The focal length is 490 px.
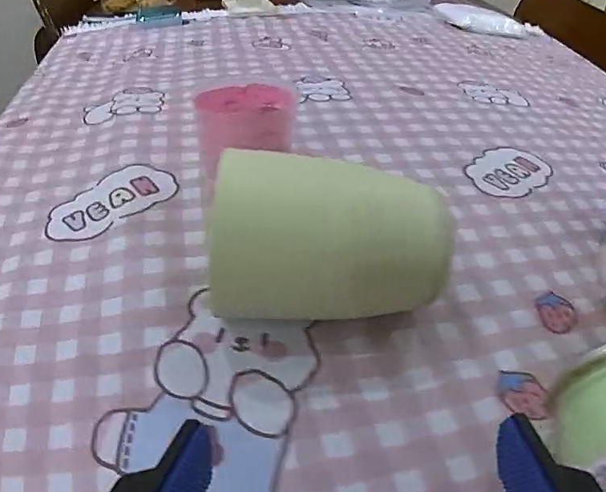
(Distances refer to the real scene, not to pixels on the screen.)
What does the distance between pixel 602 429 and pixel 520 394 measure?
0.212 feet

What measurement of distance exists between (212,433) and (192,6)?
0.730 meters

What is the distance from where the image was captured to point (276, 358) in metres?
0.226

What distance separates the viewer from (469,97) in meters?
0.487

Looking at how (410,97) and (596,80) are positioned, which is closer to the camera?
(410,97)

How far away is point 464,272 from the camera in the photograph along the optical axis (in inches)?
10.92

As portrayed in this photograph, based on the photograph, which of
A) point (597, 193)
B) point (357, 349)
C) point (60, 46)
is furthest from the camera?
point (60, 46)

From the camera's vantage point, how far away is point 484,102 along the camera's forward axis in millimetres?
479

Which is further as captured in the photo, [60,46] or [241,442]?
[60,46]

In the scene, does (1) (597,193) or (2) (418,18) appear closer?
(1) (597,193)

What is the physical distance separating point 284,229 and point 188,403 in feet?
0.283

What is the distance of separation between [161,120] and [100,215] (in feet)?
0.441

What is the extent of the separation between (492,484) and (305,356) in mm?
103

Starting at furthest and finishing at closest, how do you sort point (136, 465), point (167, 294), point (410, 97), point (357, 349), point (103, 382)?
point (410, 97) > point (167, 294) > point (357, 349) > point (103, 382) > point (136, 465)

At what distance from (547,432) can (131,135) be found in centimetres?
36.1

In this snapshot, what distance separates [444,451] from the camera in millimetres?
190

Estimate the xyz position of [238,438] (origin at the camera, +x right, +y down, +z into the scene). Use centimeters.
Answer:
(-2.8, 7.9, 19.3)

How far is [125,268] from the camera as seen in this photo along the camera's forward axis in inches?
10.55

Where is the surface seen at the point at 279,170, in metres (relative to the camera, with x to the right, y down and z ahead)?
(-0.010, -0.032, 0.205)

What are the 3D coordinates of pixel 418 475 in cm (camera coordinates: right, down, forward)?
(4.6, 9.3, 18.2)

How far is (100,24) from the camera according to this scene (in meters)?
0.653

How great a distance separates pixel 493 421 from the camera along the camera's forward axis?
202 mm

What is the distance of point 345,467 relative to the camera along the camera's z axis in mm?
185
